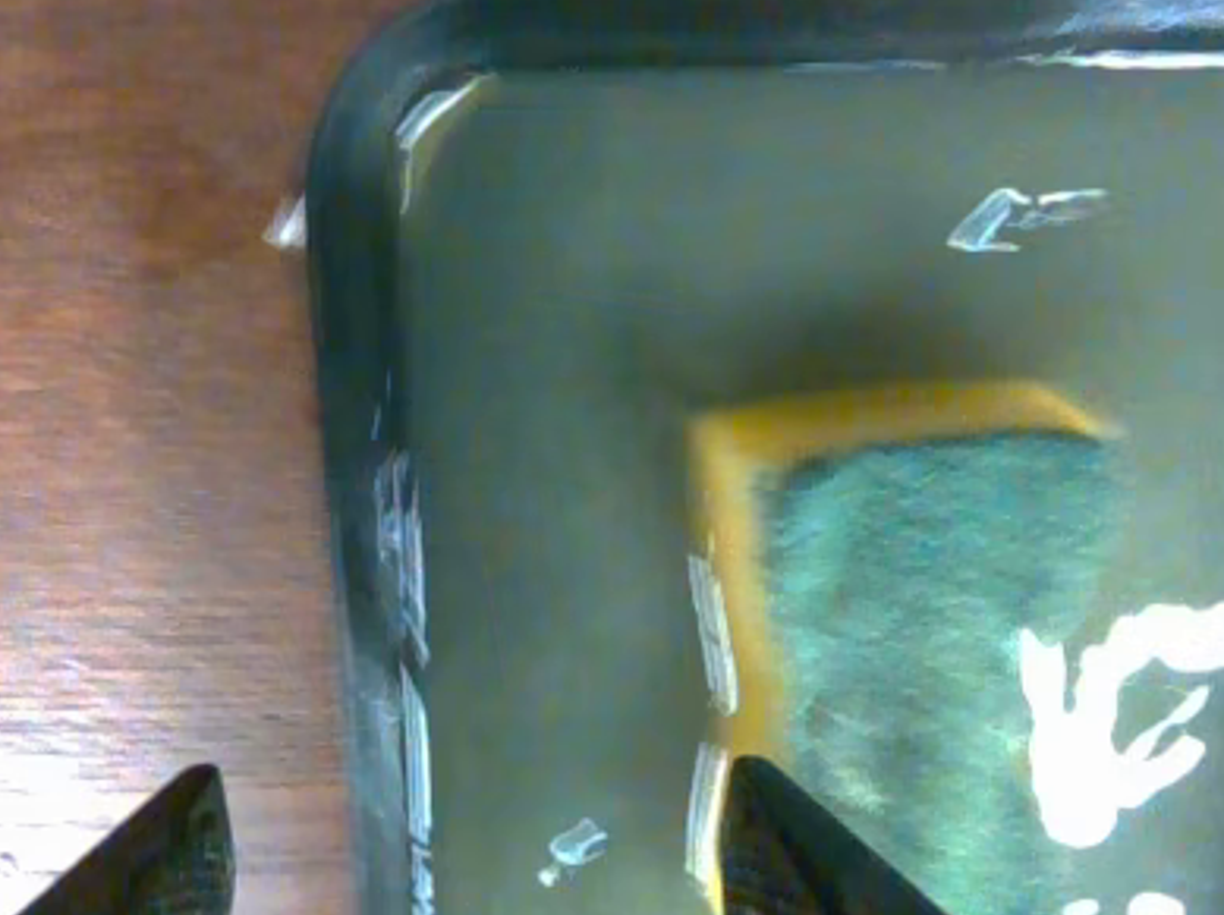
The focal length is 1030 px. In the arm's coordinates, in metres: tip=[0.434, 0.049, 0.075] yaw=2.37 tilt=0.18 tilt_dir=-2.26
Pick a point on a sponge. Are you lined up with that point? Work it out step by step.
Sponge: at (904, 501)
Where the gripper would land: (487, 521)
Error right in the picture ≈ 0.060 m
Error up in the picture ≈ 0.013 m
Picture right, in the arm's axes = (cos(yaw), sin(yaw)) = (cos(2.37), sin(2.37)) = (-0.717, 0.697)
Picture up, in the arm's axes = (-sin(yaw), cos(yaw)) = (-0.697, -0.717)
Move = error right × picture right + error up × picture up = 0.060 × (-0.717, 0.697) + 0.013 × (-0.697, -0.717) = (-0.052, 0.032) m
Goal = tip + move = (0.434, 0.049) + (-0.052, 0.032) = (0.382, 0.081) m
Distance to move = √((-0.052)² + 0.032²) = 0.061 m
Lined up (within 0.02 m)? 0.061 ≥ 0.02, so no
